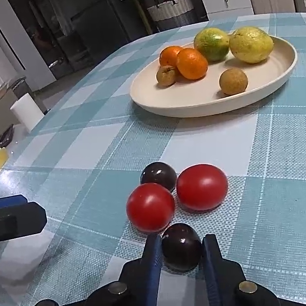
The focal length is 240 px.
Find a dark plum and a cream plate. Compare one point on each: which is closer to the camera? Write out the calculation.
Dark plum: pixel (182, 247), depth ~ 11.5 cm
Cream plate: pixel (262, 92), depth ~ 18.6 cm
Compare the depths: 11.5 < 18.6
Answer: dark plum
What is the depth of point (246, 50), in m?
0.229
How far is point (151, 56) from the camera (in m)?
0.423
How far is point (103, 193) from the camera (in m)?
0.207
